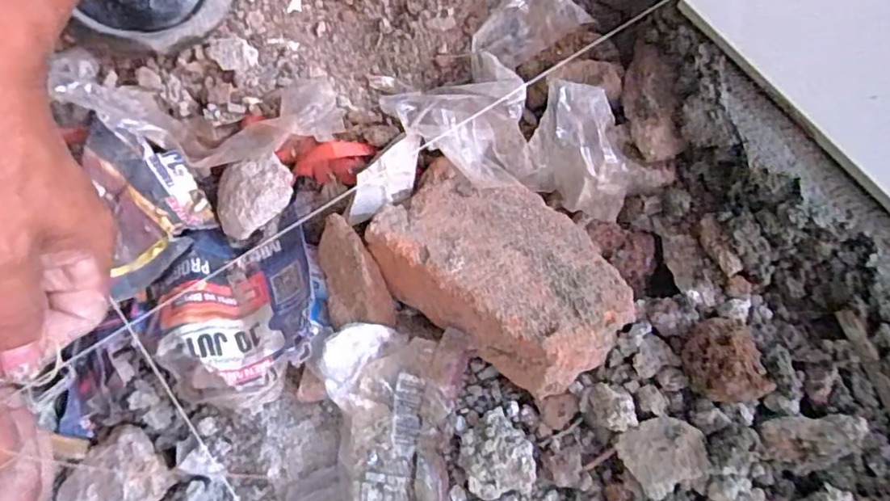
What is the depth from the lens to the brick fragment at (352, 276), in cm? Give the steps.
Edge pixels: (336, 213), (359, 322)
Real size across the line of sight ≈ 5.6 cm
Size in pixels = √((359 - 336)² + (322 - 213)²) = 111 px
Focal length ≈ 600 px
Distance = focal length · real size / size in pixels = 600 · 5.6 / 111 = 30.3 cm
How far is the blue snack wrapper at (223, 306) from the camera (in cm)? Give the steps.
Edge pixels: (220, 229), (220, 407)
Real size across the line of sight ≈ 8.7 cm
Size in pixels = 407 - 229 = 178 px
Distance = focal length · real size / size in pixels = 600 · 8.7 / 178 = 29.3 cm
